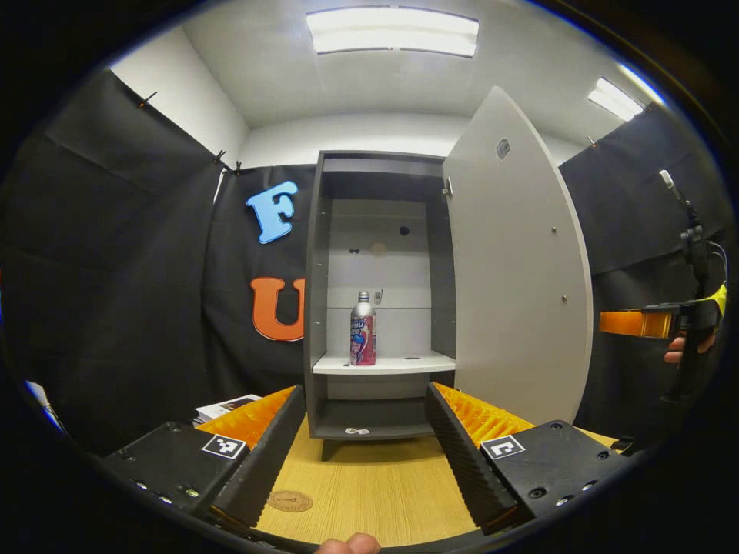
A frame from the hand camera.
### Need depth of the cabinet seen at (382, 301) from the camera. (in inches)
Approximately 31.2 in.

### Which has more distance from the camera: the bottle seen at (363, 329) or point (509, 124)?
It's the bottle seen at (363, 329).

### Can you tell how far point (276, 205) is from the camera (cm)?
It's roughly 108.4 cm from the lens.

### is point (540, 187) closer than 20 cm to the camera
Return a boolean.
False

